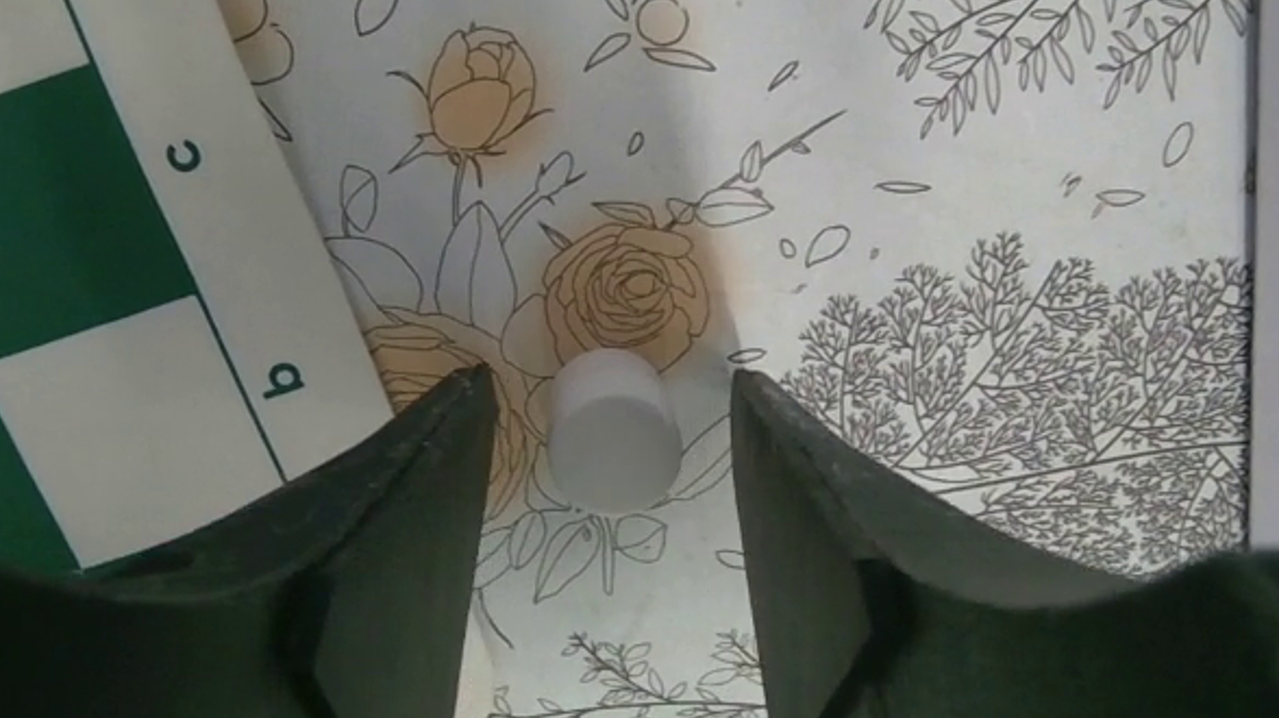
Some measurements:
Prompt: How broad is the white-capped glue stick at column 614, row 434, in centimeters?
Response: ~1.9 centimeters

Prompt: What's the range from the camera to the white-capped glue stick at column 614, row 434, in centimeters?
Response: ~13.9 centimeters

